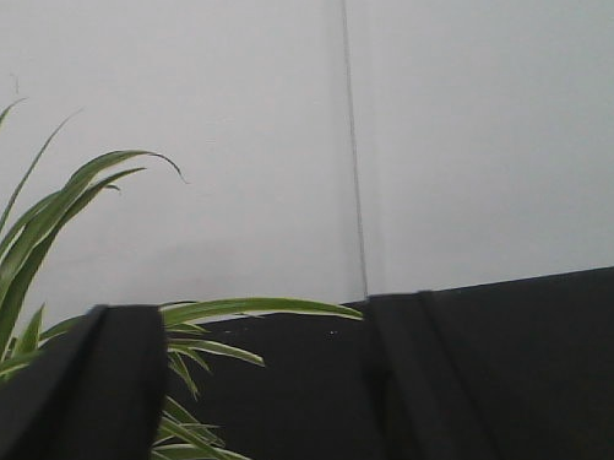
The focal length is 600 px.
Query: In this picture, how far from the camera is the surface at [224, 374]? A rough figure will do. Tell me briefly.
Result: Roughly 680 mm from the viewpoint.
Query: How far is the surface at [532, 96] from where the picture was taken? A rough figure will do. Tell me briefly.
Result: 717 mm or so.
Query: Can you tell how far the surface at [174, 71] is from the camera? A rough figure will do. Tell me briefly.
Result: Roughly 642 mm from the viewpoint.
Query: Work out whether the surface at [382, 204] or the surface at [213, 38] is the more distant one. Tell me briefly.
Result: the surface at [382, 204]
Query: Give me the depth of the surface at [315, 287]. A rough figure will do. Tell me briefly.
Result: 777 mm, roughly.
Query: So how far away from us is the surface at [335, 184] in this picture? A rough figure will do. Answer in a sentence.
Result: It's 723 mm away.
